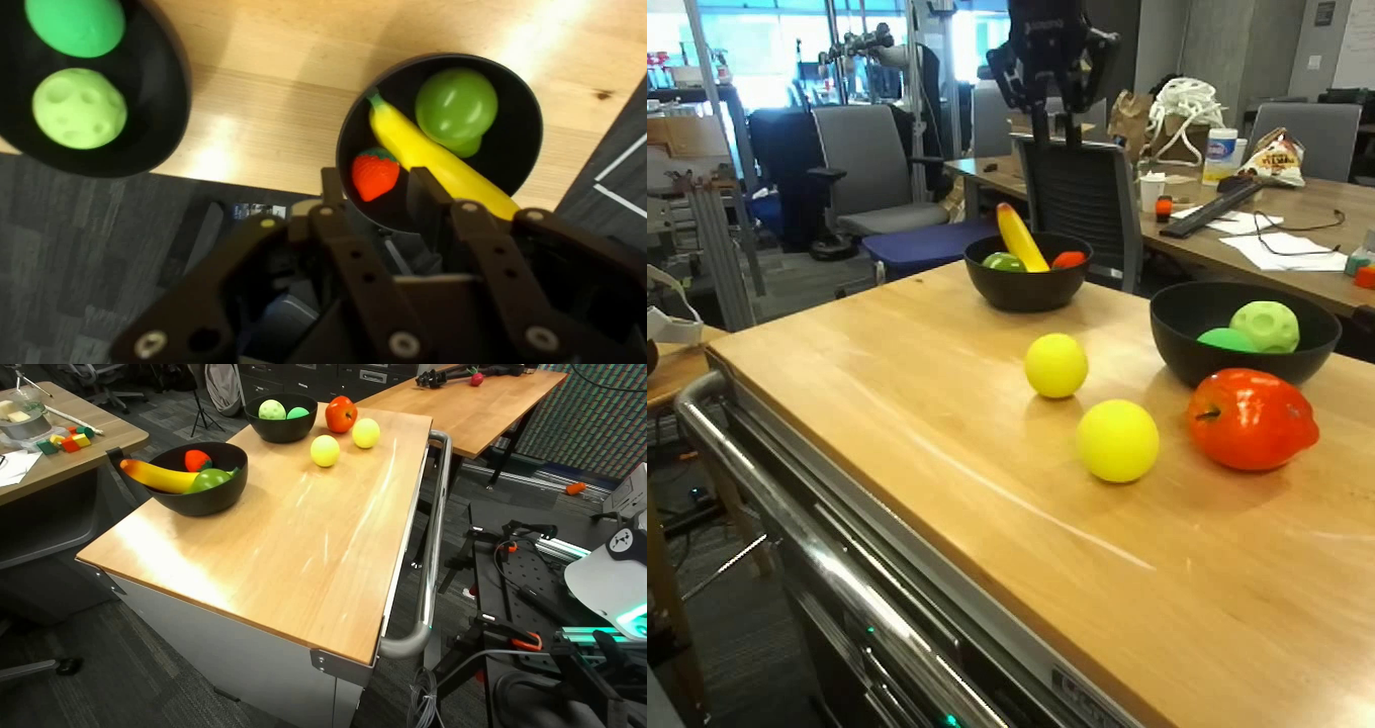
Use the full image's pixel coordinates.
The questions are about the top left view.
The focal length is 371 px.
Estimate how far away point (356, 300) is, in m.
0.077
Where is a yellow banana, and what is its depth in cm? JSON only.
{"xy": [445, 164], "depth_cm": 31.6}
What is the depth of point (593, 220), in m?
1.422
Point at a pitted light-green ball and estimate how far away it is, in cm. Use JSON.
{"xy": [79, 108], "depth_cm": 29.4}
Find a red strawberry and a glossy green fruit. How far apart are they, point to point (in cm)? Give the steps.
Red strawberry: pixel (374, 182), depth ≈ 33.8 cm
Glossy green fruit: pixel (457, 105), depth ≈ 30.1 cm
Gap across the image ≈ 8.8 cm
Depth gap = 33.8 − 30.1 = 3.7 cm
Distance = √(gap across the image² + depth gap²) = √(8.8² + 3.7²) = 9.5 cm
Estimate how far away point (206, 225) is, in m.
1.300
